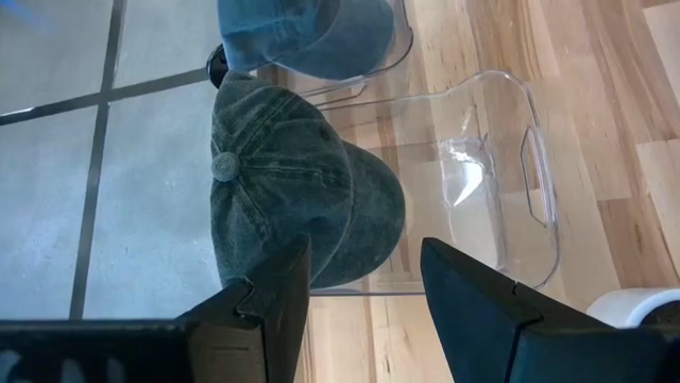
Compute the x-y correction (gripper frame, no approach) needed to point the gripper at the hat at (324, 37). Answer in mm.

30 millimeters left and 87 millimeters up

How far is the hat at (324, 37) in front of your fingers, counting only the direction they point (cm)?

about 29.4 centimeters

